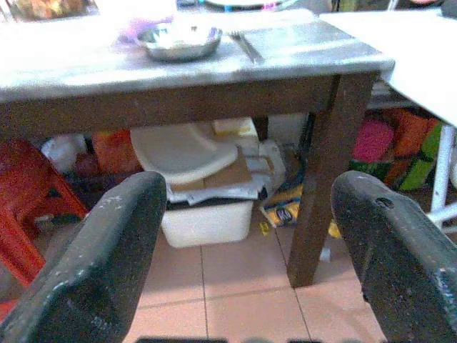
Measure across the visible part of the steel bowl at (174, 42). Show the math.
Real size: about 12.1 cm
Edges: (137, 42), (219, 42)
Apparent size = 219 - 137 = 82 px
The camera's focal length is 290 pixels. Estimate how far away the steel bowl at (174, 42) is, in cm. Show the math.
Depth = focal length * real size / apparent size = 290 * 12.1 / 82 = 42.8 cm
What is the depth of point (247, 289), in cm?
91.2
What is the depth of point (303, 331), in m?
0.807
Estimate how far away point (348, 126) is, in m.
0.526
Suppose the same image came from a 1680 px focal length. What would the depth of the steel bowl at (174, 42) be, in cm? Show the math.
Depth = focal length * real size / apparent size = 1680 * 12.1 / 82 = 247.9 cm
